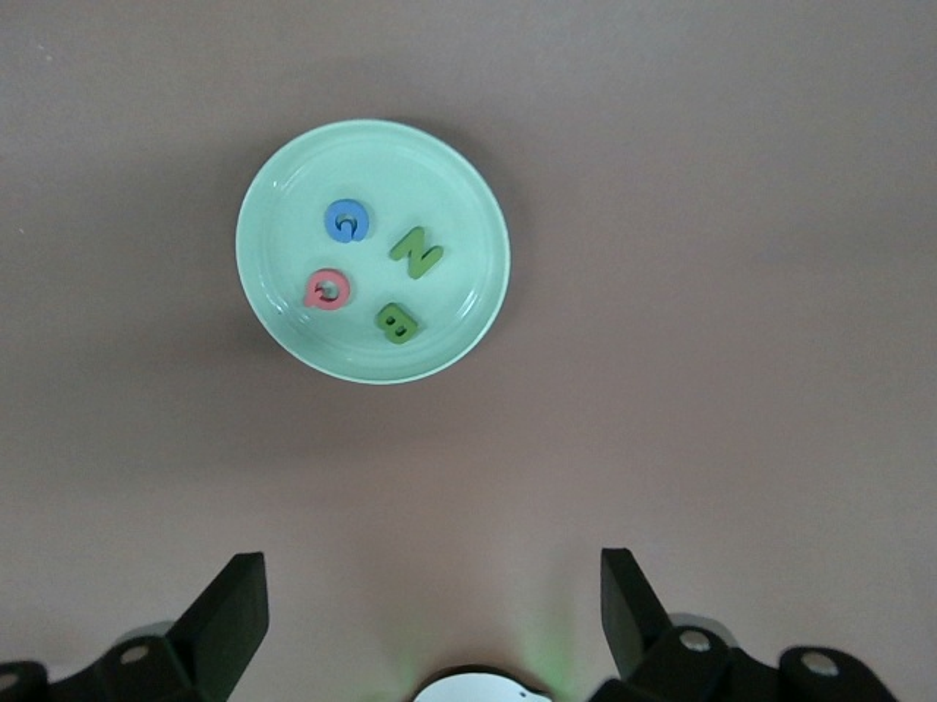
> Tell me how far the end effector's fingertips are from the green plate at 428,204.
30.4 cm
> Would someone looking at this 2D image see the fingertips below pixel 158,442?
yes
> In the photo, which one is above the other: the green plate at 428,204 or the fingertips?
the green plate at 428,204
